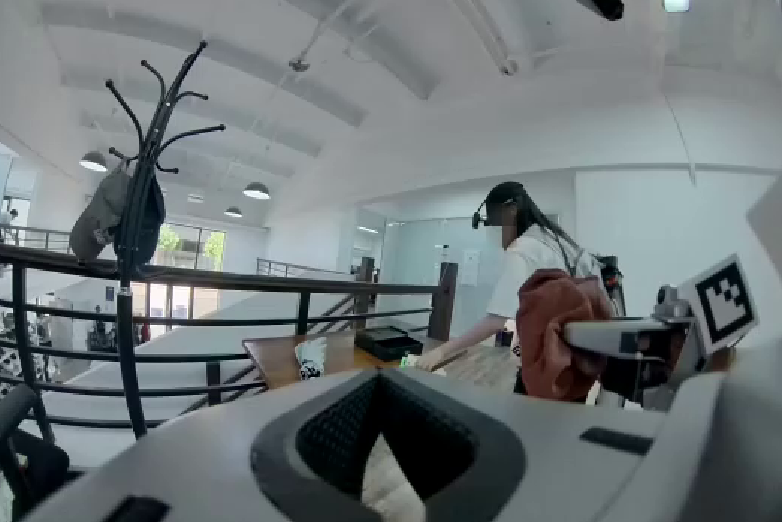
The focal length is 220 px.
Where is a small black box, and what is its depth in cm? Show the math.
Pixel: (386, 343)
Endpoints: (356, 344), (422, 344)
Apparent size = 422 - 356 = 66 px
Real size ≈ 33.4 cm
Depth = focal length · real size / apparent size = 220 · 33.4 / 66 = 111.3 cm
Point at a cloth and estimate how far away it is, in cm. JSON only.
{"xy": [552, 298], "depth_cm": 20.4}
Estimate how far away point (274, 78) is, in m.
2.705
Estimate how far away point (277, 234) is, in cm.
584.5
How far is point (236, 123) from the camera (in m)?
3.511
